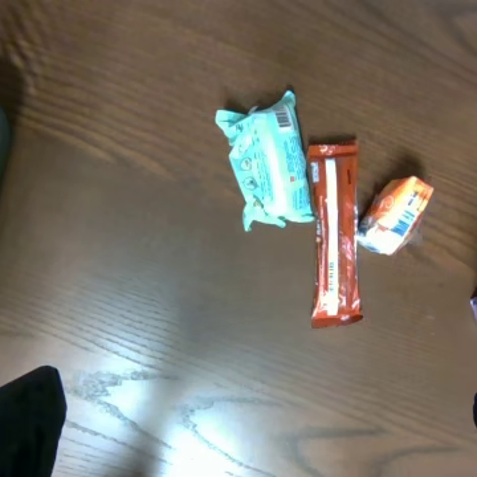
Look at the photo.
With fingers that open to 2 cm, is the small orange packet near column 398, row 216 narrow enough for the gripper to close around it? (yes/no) no
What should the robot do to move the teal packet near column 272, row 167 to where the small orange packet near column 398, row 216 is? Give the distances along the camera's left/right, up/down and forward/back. 11.4 cm to the right; 4.4 cm down; 0.1 cm forward
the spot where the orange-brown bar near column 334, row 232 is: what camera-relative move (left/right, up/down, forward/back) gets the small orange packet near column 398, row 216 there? 5.4 cm to the left; 1.4 cm down; 2.5 cm forward
